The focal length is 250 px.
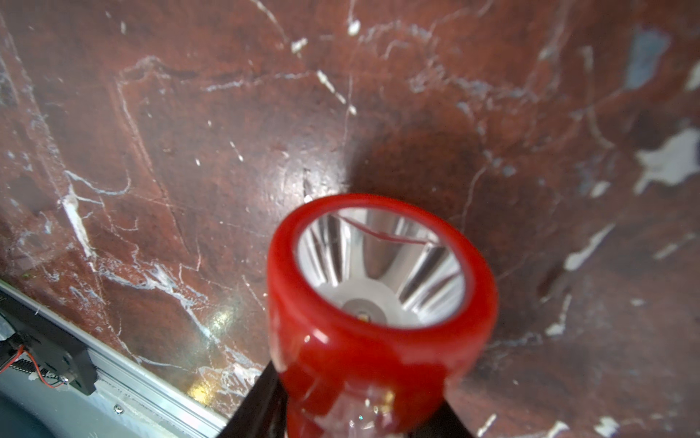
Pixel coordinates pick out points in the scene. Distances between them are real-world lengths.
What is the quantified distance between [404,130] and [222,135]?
0.058 meters

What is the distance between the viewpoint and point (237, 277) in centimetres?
10.8

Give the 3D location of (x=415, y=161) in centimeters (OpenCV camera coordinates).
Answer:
(2.0, -1.4, 6.5)

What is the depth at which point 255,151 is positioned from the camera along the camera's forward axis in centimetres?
7.9

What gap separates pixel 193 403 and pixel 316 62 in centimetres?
22.7

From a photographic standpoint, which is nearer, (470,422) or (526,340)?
(526,340)

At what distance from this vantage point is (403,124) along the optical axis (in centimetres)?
6.3

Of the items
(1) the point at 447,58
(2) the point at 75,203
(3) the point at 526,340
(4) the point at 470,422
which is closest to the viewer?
(1) the point at 447,58

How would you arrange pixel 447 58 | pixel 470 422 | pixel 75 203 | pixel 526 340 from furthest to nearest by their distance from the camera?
1. pixel 75 203
2. pixel 470 422
3. pixel 526 340
4. pixel 447 58

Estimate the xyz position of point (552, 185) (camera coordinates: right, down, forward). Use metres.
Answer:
(0.050, -0.008, 0.058)

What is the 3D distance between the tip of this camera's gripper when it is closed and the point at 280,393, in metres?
0.027

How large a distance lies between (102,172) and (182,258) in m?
0.048

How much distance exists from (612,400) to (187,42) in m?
0.162

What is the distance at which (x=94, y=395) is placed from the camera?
0.243 m

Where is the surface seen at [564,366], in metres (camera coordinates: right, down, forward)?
(0.069, 0.042, 0.076)

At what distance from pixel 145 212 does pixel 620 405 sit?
18.4 cm

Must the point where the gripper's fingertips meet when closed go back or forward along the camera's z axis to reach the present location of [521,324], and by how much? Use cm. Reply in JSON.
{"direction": "back", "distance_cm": 2.1}

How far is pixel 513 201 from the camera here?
0.062 m

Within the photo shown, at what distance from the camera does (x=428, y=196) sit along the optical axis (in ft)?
0.222

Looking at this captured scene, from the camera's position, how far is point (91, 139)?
102mm

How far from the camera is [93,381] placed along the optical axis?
8.88 inches

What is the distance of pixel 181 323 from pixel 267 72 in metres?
0.136

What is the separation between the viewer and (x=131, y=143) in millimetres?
95

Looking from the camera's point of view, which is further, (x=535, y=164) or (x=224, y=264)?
(x=224, y=264)

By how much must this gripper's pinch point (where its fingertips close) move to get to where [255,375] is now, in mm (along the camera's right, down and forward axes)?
(-48, 30, 42)

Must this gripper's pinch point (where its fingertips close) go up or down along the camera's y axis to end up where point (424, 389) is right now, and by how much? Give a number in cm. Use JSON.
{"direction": "up", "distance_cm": 2.0}

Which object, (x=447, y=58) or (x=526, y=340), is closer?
(x=447, y=58)
